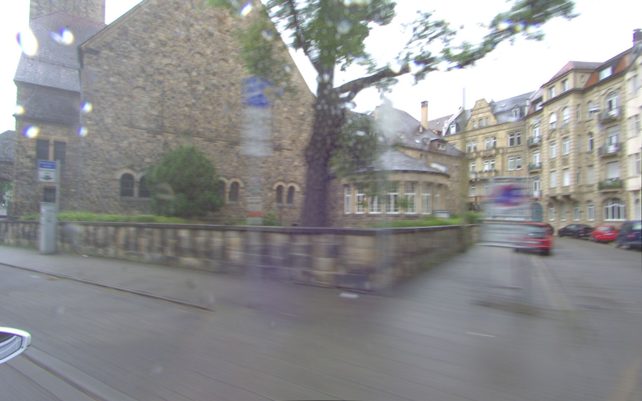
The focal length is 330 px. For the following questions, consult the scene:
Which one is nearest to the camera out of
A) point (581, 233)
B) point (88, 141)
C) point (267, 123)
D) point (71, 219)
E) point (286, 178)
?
point (267, 123)

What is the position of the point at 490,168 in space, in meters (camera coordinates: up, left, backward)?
(5.96, -27.22, -52.98)

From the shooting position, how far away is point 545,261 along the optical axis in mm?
13900

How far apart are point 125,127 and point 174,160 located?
12.7 feet

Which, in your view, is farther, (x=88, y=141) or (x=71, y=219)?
(x=88, y=141)

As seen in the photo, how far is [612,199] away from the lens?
35334 mm

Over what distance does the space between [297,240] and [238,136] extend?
63.7 feet

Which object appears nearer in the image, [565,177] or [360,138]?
[360,138]

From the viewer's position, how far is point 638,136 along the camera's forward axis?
30.2 meters

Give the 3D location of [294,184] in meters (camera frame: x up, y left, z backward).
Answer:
(1.75, 2.21, -27.00)

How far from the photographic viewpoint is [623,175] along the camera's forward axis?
33.7m

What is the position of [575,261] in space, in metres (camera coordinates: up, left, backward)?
(-2.15, -10.43, -13.44)

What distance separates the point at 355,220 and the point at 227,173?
1105cm

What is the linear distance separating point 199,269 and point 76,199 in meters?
17.8

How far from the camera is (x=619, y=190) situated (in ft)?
110

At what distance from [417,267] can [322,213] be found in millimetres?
4370

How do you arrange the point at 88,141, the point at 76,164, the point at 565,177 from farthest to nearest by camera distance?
the point at 565,177 → the point at 76,164 → the point at 88,141

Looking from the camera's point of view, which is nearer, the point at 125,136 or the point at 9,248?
the point at 9,248

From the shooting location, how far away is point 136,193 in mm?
20673

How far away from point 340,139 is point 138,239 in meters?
7.14

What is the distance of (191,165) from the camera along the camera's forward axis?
20115 millimetres

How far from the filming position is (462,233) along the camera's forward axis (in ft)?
48.1

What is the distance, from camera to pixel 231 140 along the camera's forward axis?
23855 millimetres
